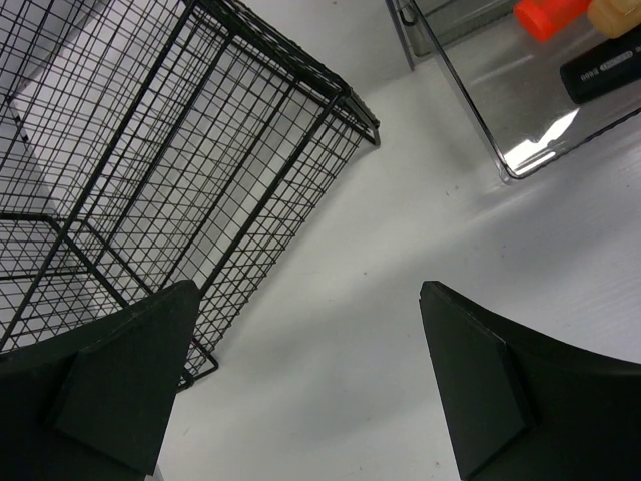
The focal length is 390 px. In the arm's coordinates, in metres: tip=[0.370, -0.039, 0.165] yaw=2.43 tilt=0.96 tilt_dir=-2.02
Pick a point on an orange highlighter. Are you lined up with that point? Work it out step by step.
Orange highlighter: at (542, 17)
Spot straight below the gripper: (392, 272)
Offset right in the picture ≈ 0.097 m
Offset up in the picture ≈ 0.136 m
Picture right, in the arm's axes = (cos(yaw), sin(yaw)) = (cos(2.43), sin(2.43)) = (-0.757, 0.653)
Picture up, in the arm's axes = (-sin(yaw), cos(yaw)) = (-0.653, -0.757)
Move = offset right × picture right + offset up × picture up = 0.097 × (-0.757, 0.653) + 0.136 × (-0.653, -0.757) = (-0.162, -0.040) m
New position = tip + move = (0.370, -0.039) + (-0.162, -0.040) = (0.208, -0.079) m
Length of the move = √((-0.162)² + (-0.040)²) = 0.167 m
Lined up (within 0.02 m)? 0.167 ≥ 0.02, so no
